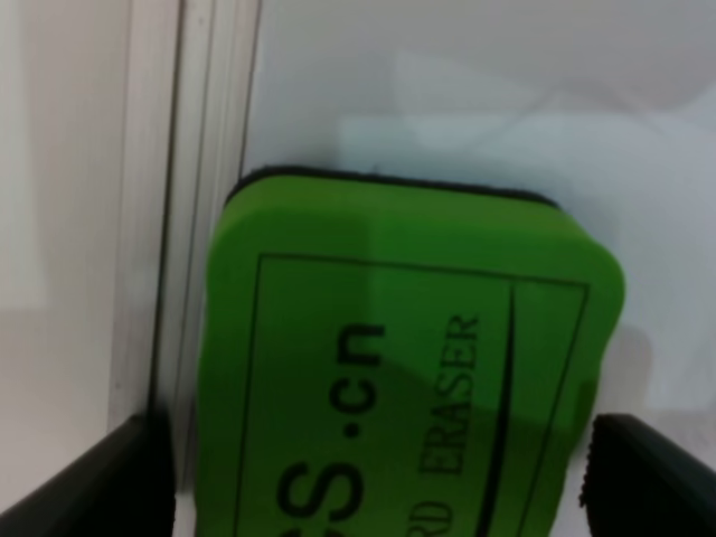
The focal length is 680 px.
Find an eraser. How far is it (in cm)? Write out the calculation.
Location: (403, 368)
Endpoints: (201, 347), (596, 385)
Span in the image = sqrt((596 - 201)^2 + (385 - 347)^2) = 397 px
True span: about 5.4 cm
Distance = focal length * true span / span in the image = 680 * 5.4 / 397 = 9.2 cm
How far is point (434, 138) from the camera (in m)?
0.10
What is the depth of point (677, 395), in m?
0.12
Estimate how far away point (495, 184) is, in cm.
10.2
